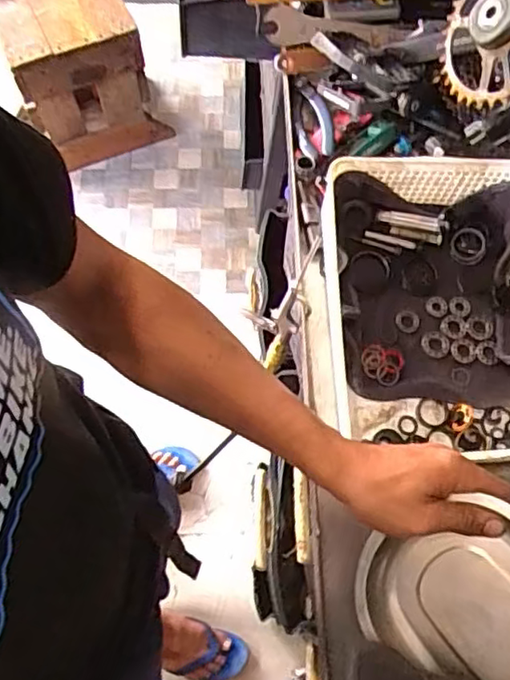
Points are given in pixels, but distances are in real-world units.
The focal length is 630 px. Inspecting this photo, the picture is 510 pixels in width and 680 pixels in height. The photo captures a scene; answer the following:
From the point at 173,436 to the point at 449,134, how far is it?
0.95 meters

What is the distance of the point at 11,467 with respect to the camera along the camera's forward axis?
31.4 cm

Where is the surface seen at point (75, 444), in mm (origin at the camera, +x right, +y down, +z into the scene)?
(-136, 80, 488)

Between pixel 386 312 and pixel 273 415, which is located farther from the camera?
pixel 386 312

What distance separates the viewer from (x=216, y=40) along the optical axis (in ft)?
3.70

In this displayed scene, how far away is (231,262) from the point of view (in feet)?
5.59

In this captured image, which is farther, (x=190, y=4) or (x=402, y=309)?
(x=190, y=4)

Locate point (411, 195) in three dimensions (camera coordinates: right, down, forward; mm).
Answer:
(181, -167, 720)

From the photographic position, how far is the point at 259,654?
1311mm

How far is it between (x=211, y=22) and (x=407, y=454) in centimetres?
92.1

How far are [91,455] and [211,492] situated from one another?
0.97 meters

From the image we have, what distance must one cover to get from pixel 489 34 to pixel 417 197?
0.23 m

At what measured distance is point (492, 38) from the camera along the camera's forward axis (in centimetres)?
51.8

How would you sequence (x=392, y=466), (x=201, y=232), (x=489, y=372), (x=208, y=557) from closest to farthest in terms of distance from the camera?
(x=392, y=466)
(x=489, y=372)
(x=208, y=557)
(x=201, y=232)

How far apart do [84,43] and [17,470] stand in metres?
1.35

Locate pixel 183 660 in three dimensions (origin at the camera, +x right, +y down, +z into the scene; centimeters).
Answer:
(-14.0, 62.8, 125.0)

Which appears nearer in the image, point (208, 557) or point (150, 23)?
point (208, 557)

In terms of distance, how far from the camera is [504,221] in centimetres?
71.6

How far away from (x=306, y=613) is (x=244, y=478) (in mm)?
623

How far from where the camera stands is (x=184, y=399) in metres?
0.49

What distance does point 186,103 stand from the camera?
1.82 meters

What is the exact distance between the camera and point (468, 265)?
0.72 meters

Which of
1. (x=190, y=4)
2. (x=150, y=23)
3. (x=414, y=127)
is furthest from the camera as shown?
(x=150, y=23)
